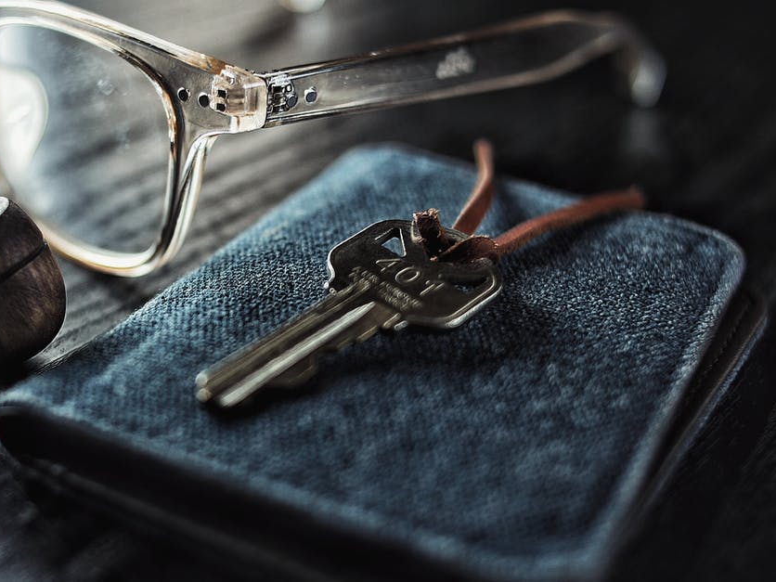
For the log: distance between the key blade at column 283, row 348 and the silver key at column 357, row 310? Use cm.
1.3 cm.
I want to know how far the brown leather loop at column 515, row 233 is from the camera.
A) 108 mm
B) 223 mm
B) 223 mm
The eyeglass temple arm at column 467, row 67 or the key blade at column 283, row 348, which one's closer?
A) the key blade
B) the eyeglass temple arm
A) the key blade
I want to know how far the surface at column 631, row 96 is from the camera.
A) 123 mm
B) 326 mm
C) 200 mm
B) 326 mm
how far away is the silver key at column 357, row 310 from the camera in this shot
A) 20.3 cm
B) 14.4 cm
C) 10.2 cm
A) 20.3 cm
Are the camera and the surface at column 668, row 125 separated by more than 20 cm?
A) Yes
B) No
A) Yes
